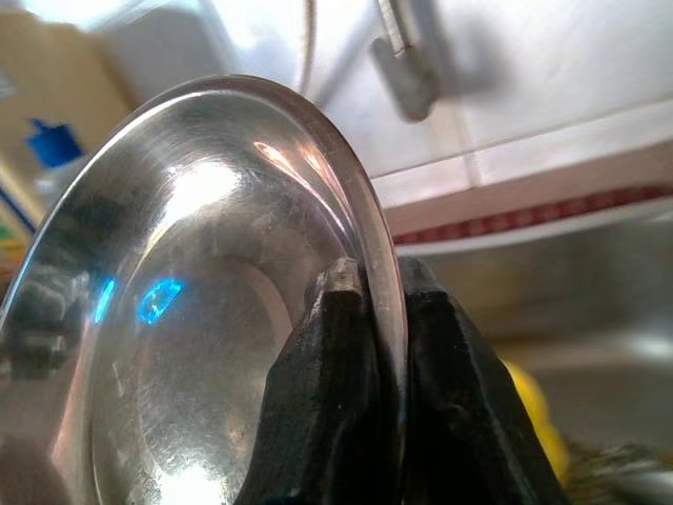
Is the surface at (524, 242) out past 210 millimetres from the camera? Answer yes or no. Yes
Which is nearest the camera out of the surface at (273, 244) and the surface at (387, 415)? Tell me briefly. The closer one is the surface at (387, 415).
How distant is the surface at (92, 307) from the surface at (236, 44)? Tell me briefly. Around 308 millimetres, point to point.
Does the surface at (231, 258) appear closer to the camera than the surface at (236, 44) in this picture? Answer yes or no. Yes
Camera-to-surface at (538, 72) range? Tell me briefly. The depth is 342 millimetres.
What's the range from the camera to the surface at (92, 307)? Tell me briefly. About 171 millimetres.
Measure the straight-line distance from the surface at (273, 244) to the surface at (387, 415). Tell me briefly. They're about 80 millimetres apart.
